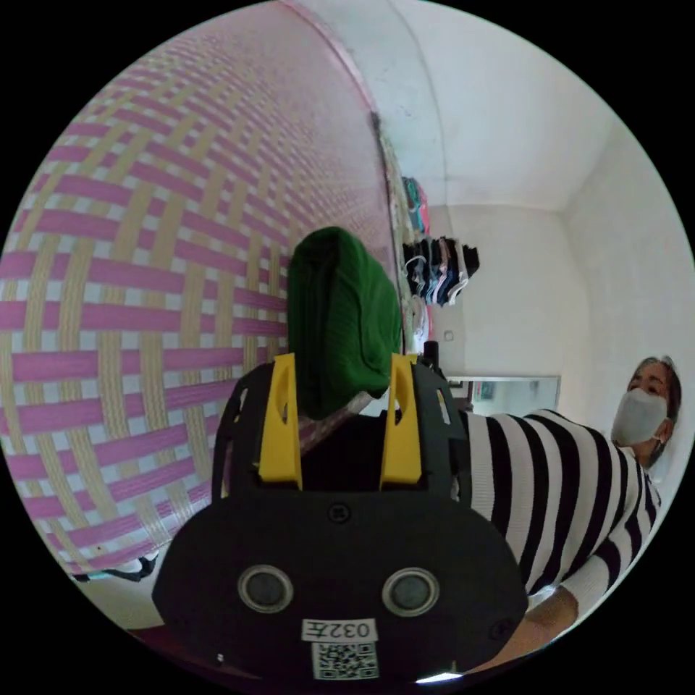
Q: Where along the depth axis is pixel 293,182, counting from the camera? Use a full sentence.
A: Looking through the camera, pixel 293,182 is about 179 millimetres away.
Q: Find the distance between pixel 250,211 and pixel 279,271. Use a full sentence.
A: The 3D distance between pixel 250,211 and pixel 279,271 comes to 60 millimetres.
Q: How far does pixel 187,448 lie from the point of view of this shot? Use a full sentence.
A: The photo places pixel 187,448 at a depth of 90 millimetres.
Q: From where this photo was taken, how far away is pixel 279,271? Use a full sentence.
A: The photo places pixel 279,271 at a depth of 171 millimetres.
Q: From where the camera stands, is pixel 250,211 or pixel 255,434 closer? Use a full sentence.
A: Of pixel 250,211 and pixel 255,434, the shallower in depth is pixel 255,434.
